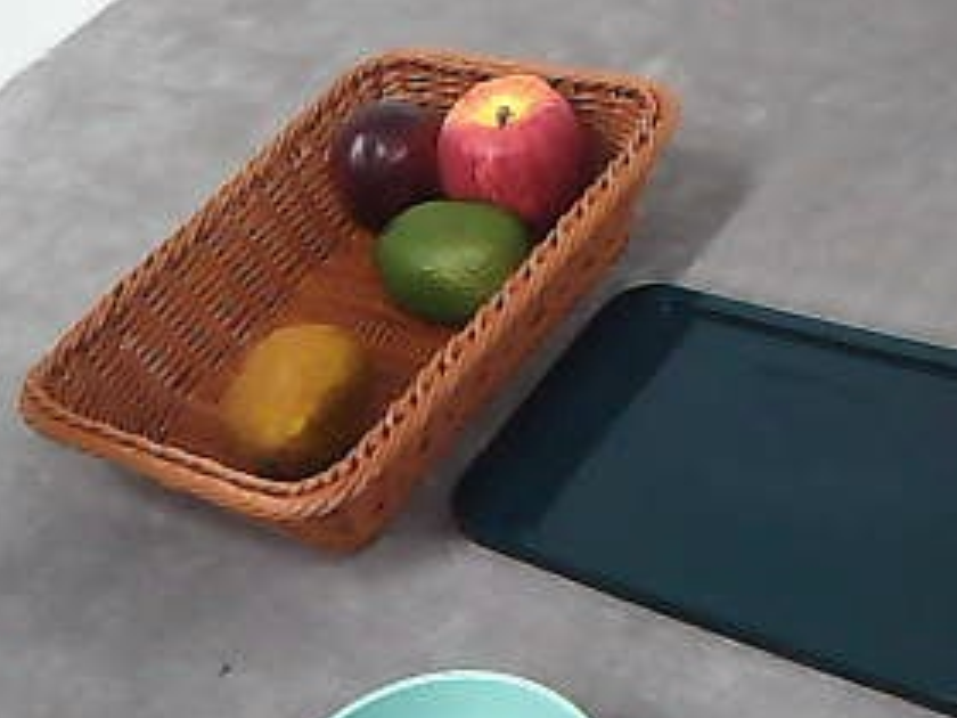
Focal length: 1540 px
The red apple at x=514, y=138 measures 68 millimetres across.
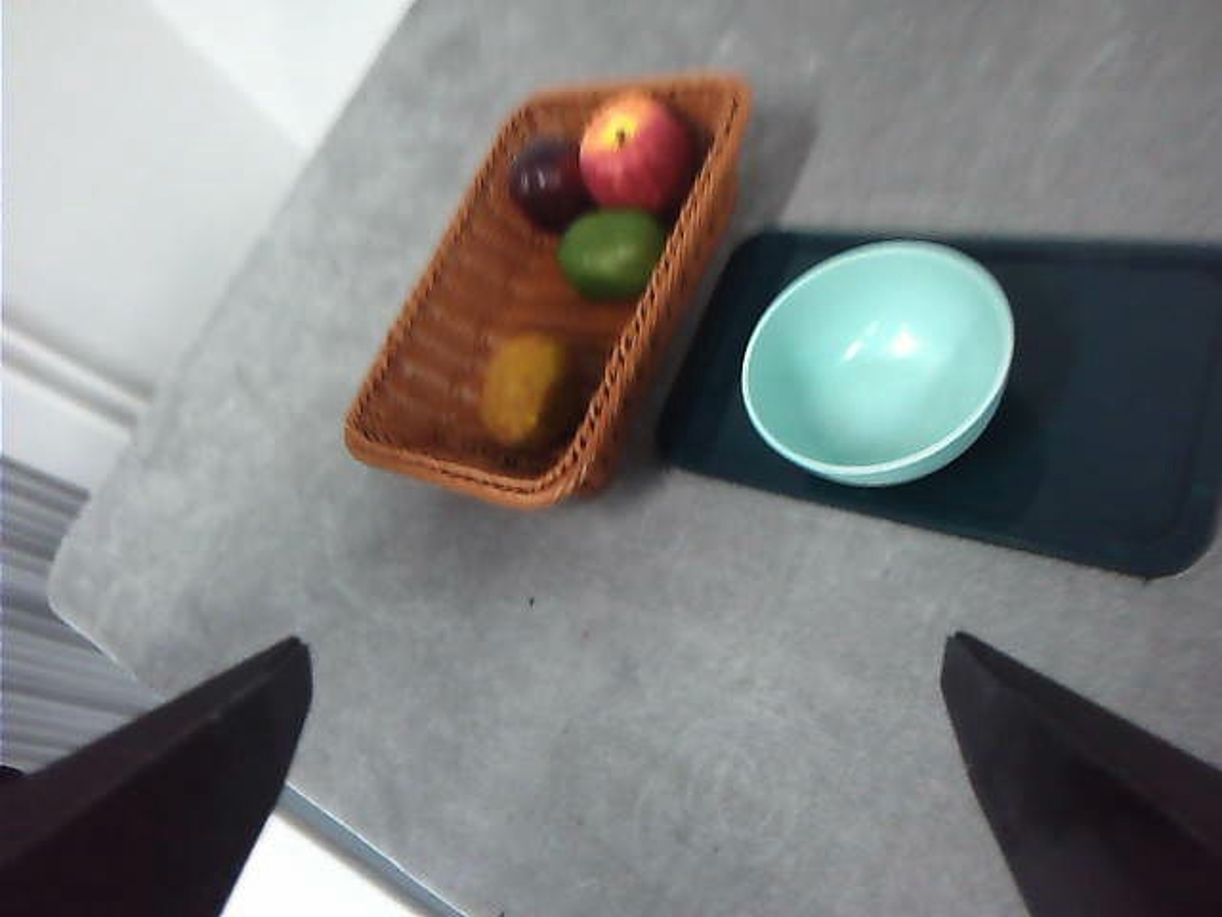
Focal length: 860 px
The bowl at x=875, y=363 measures 120 millimetres across.
